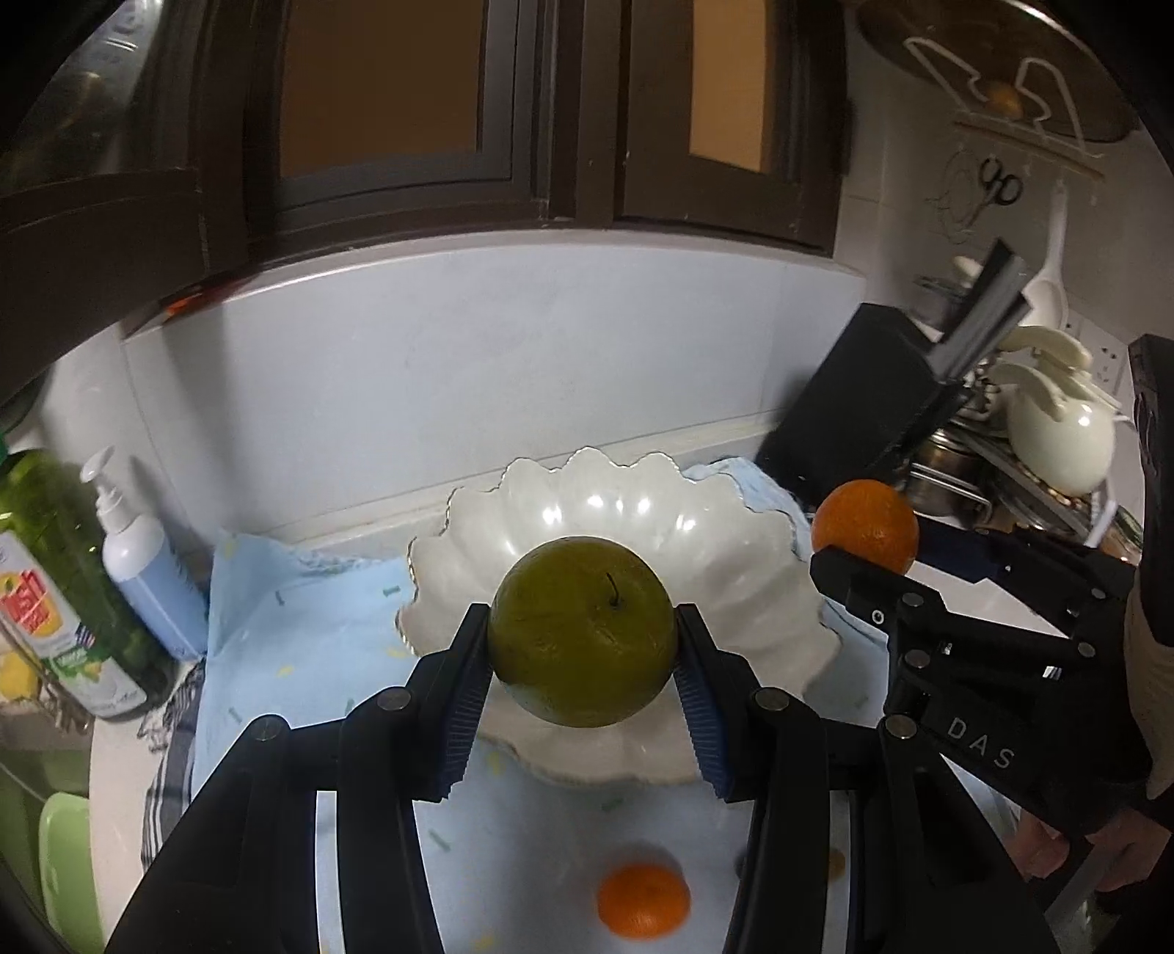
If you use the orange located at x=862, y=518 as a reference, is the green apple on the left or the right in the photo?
left
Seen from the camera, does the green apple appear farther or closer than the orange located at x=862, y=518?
closer
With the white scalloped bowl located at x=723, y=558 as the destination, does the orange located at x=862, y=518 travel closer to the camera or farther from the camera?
farther
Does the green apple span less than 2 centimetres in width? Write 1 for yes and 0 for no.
0
